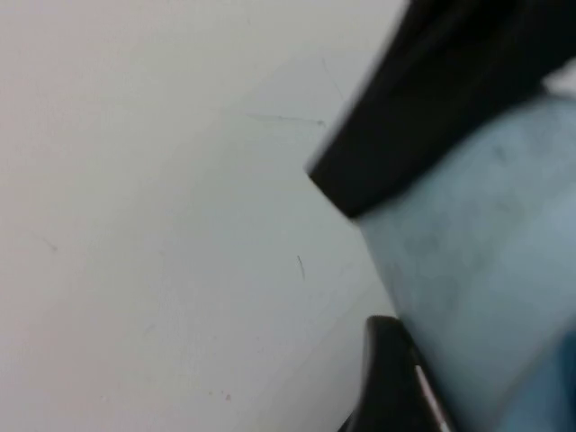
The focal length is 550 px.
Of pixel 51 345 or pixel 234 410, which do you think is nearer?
pixel 51 345

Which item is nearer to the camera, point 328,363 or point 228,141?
point 228,141

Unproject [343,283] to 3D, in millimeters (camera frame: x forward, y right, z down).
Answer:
(648, 63, 75)

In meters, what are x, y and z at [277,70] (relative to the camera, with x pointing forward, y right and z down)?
(0.555, -0.013, -0.152)

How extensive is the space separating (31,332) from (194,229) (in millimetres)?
161

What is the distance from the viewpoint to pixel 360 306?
668 millimetres

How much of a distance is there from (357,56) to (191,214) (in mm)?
270

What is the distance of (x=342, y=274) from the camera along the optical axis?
2.118 feet

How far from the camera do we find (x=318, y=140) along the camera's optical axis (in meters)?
0.600

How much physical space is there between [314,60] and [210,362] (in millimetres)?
330

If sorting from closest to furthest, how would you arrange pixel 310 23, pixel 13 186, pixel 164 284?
pixel 13 186 → pixel 164 284 → pixel 310 23

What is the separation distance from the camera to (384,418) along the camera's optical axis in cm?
7.8

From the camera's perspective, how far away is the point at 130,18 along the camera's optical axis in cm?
45.7

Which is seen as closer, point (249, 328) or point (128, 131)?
point (128, 131)

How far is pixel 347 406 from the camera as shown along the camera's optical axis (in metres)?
0.666

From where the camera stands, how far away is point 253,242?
0.561 m

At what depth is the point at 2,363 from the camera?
0.427 metres

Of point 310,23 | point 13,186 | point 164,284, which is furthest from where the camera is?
point 310,23

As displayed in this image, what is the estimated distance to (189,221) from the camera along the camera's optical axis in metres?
0.513

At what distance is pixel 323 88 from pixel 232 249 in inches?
8.01

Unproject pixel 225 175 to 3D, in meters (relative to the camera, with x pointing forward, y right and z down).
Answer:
(0.532, -0.063, -0.044)

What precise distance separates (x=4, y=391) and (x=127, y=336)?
0.335ft

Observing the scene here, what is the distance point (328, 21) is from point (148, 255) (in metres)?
0.312
